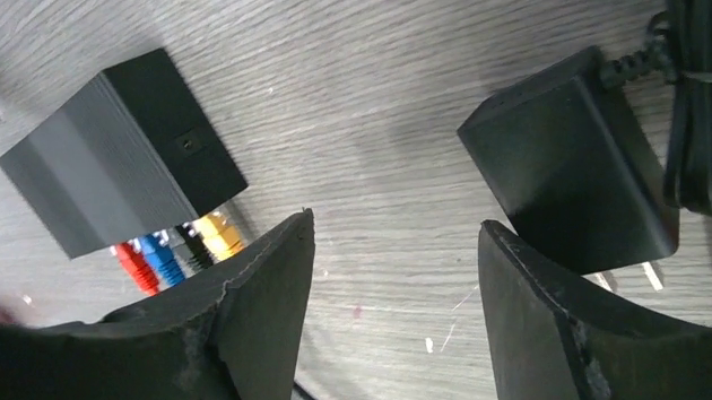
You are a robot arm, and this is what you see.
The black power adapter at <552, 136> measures 39 mm across.
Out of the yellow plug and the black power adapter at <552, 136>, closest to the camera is the black power adapter.
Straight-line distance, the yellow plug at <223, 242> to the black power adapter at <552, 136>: 155 mm.
